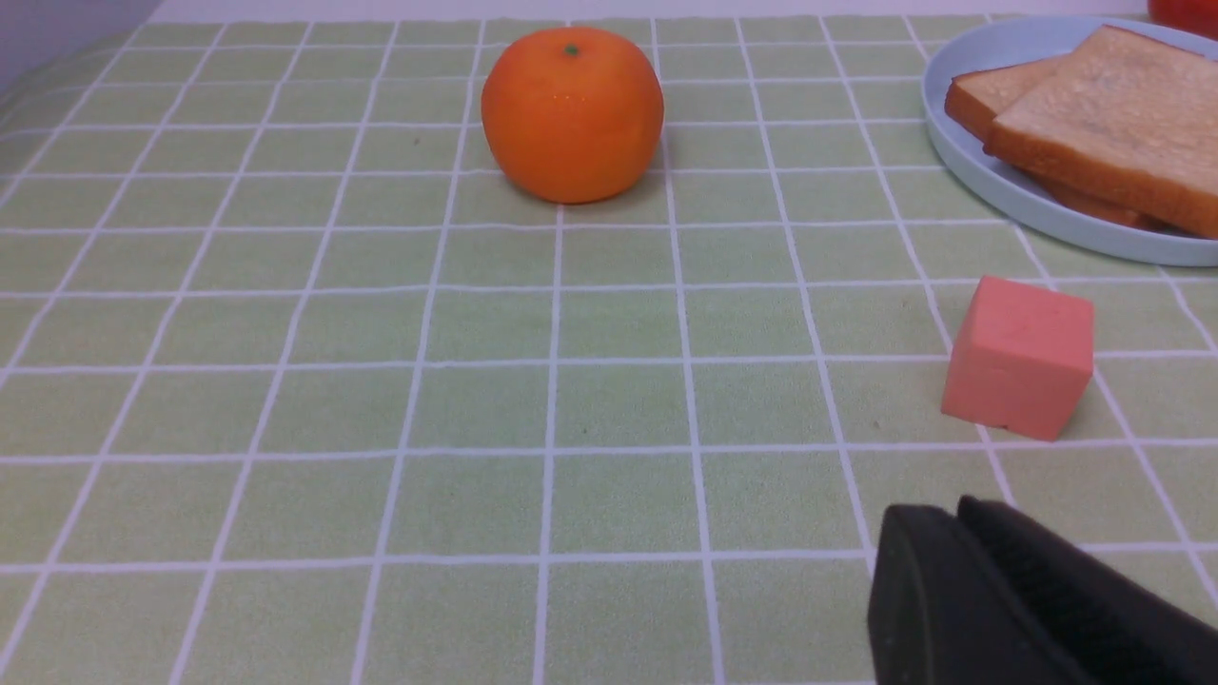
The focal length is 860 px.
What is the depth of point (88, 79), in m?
0.435
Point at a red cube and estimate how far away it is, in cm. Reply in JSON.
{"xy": [1018, 356], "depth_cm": 26.1}
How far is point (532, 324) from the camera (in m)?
0.315
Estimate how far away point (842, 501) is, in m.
0.262
